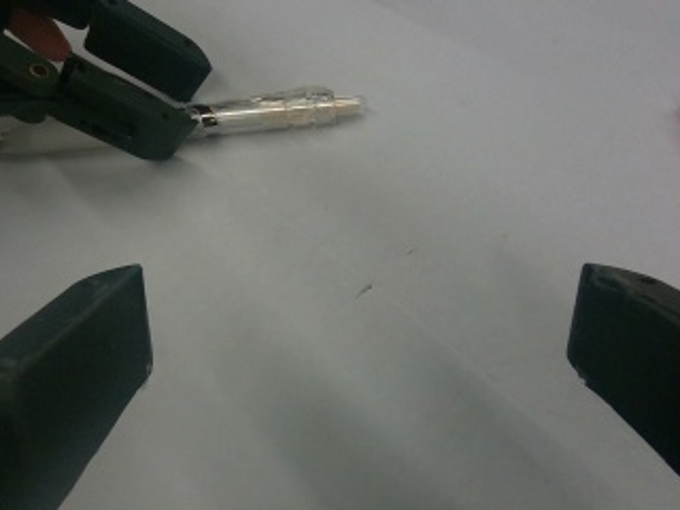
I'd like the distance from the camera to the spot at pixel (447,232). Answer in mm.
About 147 mm.
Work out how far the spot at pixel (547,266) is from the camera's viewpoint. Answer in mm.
About 140 mm.
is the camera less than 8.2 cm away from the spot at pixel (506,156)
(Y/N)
N
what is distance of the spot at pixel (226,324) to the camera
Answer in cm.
Depth: 14 cm.
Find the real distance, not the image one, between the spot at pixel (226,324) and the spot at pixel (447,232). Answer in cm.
Straight line: 7 cm.
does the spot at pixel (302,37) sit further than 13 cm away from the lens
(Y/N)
Y
